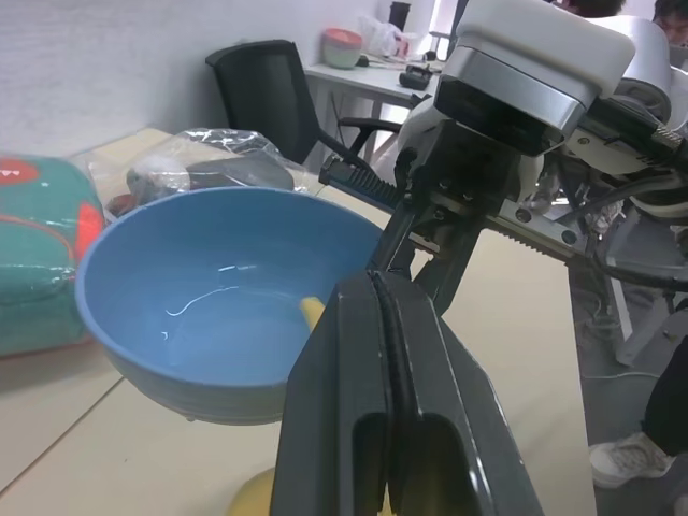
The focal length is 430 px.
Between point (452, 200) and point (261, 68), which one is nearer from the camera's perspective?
point (452, 200)

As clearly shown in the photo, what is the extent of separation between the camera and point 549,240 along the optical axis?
0.165 meters

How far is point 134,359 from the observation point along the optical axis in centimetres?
11.7

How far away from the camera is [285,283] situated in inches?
8.68

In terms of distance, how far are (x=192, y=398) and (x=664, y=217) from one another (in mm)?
282

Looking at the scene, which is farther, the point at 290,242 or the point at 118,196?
the point at 118,196

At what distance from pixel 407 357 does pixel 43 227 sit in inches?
16.27

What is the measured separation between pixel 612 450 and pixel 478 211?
114.3 cm

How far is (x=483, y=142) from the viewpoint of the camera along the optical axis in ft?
0.522

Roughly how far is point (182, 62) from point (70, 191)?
52.9 centimetres

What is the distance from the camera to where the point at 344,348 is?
0.204 ft

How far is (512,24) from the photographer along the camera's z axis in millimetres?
111

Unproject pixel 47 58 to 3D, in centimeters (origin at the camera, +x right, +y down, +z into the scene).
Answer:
(-41.9, -28.7, 59.6)

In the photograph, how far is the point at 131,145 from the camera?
785mm

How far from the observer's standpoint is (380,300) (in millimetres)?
76

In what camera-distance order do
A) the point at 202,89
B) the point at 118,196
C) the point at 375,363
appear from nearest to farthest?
the point at 375,363 < the point at 118,196 < the point at 202,89

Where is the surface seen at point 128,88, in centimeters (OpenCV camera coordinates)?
(-38.0, -30.4, 74.5)

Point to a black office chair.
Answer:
(274, 90)
